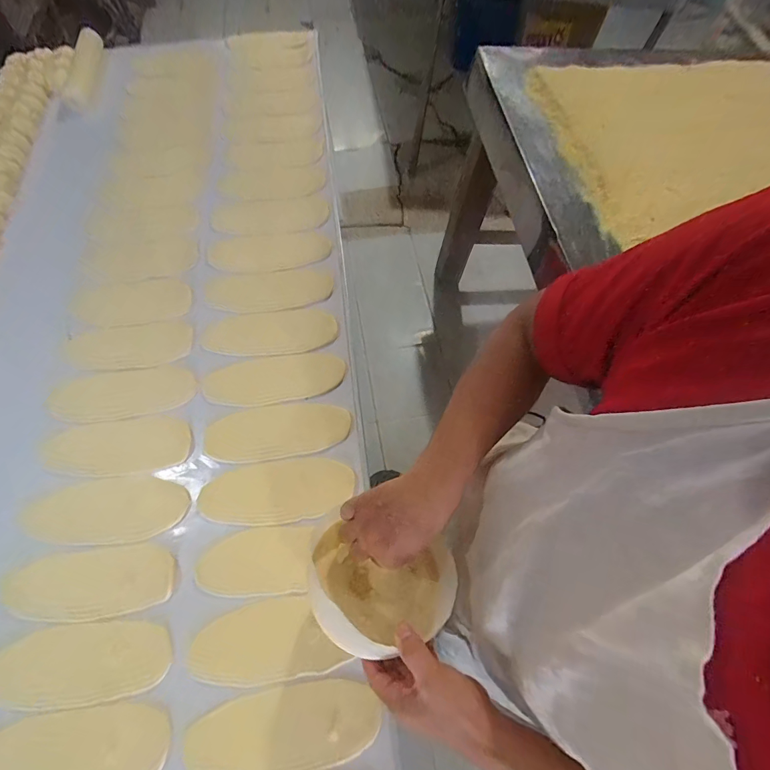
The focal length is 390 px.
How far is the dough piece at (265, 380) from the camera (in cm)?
64.4
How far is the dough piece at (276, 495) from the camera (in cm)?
58.8
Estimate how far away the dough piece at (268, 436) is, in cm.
61.5
